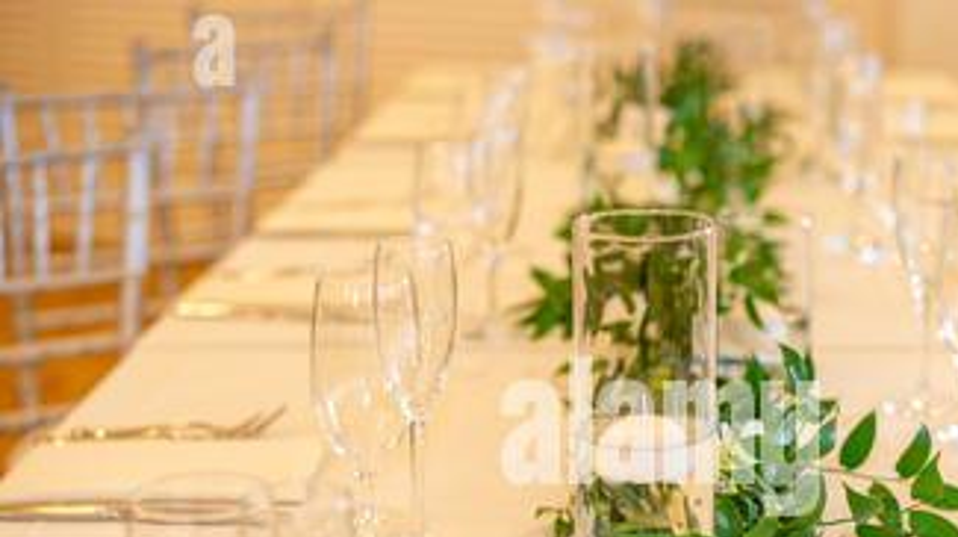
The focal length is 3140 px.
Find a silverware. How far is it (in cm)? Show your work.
Pixel: (169, 429)
Opposite edges: (36, 441), (284, 414)
Apparent size = sqrt((284 - 36)^2 + (441 - 414)^2) = 249 px
Actual size ≈ 18.0 cm
Depth = focal length * actual size / apparent size = 3140 * 18.0 / 249 = 227.0 cm
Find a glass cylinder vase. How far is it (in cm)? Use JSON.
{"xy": [641, 411], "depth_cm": 184.4}
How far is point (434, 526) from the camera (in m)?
2.06
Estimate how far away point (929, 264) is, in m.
2.28
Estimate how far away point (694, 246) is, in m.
1.84
